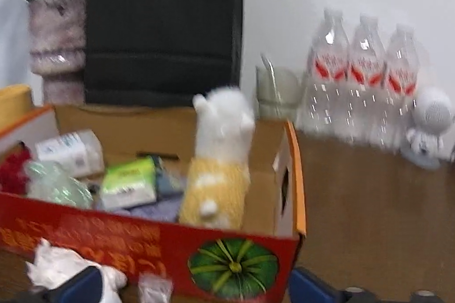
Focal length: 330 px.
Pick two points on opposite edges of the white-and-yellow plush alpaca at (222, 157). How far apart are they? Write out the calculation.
True size ≈ 5.0 cm
Opposite edges: (194, 154), (247, 160)
Size in pixels = sqrt((247 - 194)^2 + (160 - 154)^2) = 53 px
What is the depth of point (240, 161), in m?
0.298
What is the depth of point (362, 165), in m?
0.460
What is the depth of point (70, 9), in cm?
48.6
